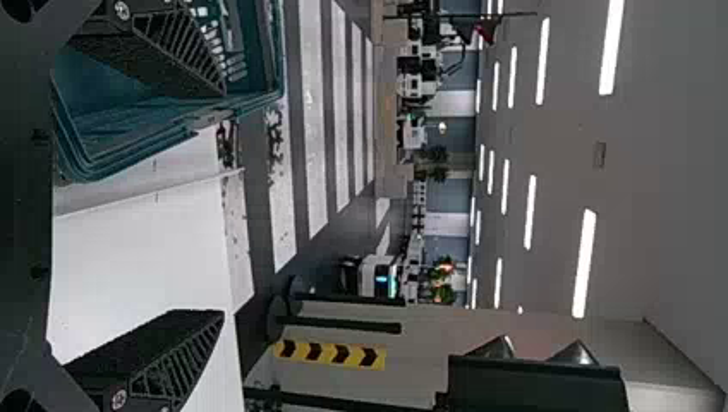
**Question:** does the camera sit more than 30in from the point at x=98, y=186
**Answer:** no

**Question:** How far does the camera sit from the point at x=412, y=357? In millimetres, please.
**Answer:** 2412mm

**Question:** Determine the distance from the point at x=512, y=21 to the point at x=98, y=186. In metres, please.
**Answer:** 9.243m

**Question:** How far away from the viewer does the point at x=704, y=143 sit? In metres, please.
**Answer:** 2.261m

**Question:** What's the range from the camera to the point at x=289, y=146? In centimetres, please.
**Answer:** 277.3cm

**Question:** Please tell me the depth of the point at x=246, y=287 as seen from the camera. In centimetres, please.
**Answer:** 219.8cm

